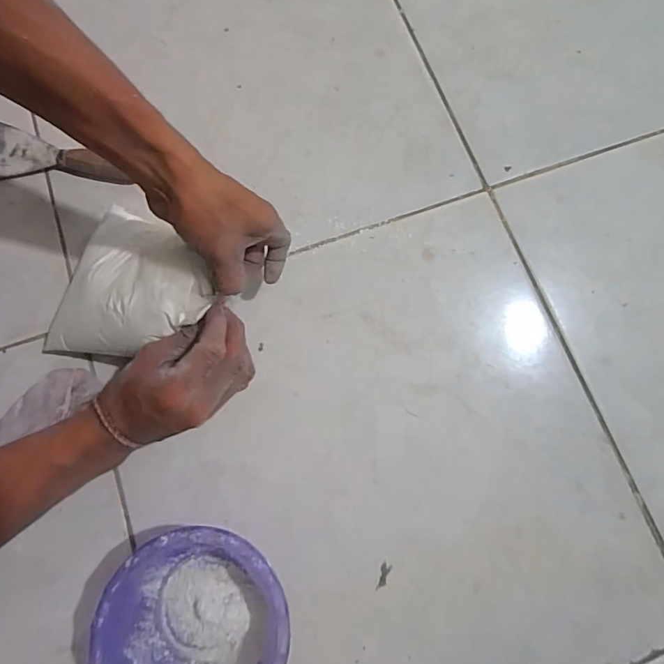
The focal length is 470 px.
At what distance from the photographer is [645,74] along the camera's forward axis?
48.5 centimetres

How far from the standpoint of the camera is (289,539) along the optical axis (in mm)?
404

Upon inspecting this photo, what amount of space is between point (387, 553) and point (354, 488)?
2.17 inches

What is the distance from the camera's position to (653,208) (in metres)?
0.457

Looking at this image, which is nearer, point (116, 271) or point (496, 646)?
point (116, 271)

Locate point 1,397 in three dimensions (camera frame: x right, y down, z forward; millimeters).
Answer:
(-288, 54, 407)

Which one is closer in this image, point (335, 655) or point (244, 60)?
point (335, 655)

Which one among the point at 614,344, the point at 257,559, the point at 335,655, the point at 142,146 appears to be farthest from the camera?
the point at 614,344

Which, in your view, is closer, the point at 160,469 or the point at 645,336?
the point at 160,469

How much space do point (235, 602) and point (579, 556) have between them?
0.907 ft

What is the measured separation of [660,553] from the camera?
41.8 centimetres

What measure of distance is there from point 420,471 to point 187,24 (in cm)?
50.3

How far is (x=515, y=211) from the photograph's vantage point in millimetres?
453

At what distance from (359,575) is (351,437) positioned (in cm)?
10.4

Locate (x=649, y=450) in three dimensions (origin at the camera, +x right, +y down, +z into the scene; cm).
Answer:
(27.3, 9.8, 43.0)

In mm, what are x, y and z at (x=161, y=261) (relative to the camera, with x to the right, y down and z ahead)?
(-133, -57, 353)

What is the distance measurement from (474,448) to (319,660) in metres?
0.201

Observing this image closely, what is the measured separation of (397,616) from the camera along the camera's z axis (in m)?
0.400

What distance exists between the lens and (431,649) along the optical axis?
1.306 feet

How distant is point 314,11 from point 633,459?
1.752 feet

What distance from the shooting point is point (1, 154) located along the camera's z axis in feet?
1.388

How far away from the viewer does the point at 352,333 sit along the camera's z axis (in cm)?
42.6

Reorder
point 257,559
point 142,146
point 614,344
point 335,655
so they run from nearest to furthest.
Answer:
1. point 142,146
2. point 257,559
3. point 335,655
4. point 614,344
